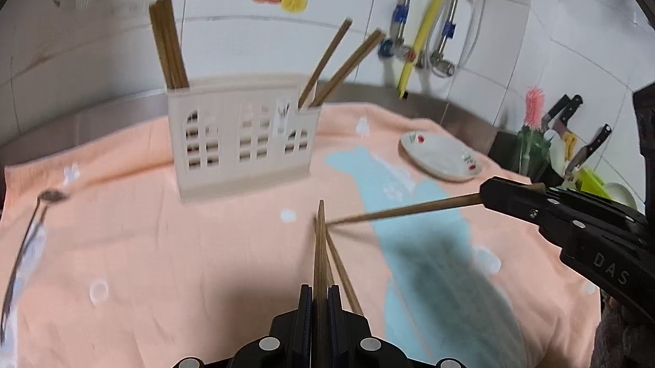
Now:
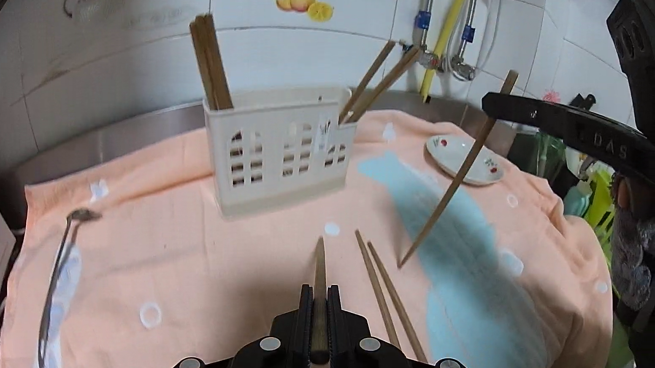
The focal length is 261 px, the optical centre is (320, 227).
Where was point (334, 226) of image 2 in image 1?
[290, 213]
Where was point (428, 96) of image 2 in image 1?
[406, 92]
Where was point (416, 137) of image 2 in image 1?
[391, 132]
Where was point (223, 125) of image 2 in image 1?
[180, 105]
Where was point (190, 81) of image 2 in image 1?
hidden
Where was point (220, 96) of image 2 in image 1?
[177, 76]
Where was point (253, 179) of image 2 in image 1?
[209, 162]
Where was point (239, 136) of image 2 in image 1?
[194, 117]
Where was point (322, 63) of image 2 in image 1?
[294, 53]
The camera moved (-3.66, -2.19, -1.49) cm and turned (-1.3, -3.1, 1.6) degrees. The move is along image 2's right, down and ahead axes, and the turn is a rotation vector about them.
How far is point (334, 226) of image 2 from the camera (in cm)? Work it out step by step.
Match in image 1: (290, 213)
Lens distortion: small
Without the rotation = (290, 213) rotated by (1.3, 3.1, -1.6) degrees = (304, 208)
Shift in x = 304 - 334 = -30 px
Pixels from centre = 304 - 320 = -16 px
Depth = (focal length * move right - pixels from centre * move ahead) / shift = (261 * (-3.66) - (-16) * (-1.49)) / (-30) = (-955.26 - 23.84) / (-30) = -979.1 / (-30) = 32.6 cm
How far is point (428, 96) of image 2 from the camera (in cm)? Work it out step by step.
Match in image 1: (406, 92)
Lens distortion: too large to triangulate
Depth by eye ≈ 50.5 cm
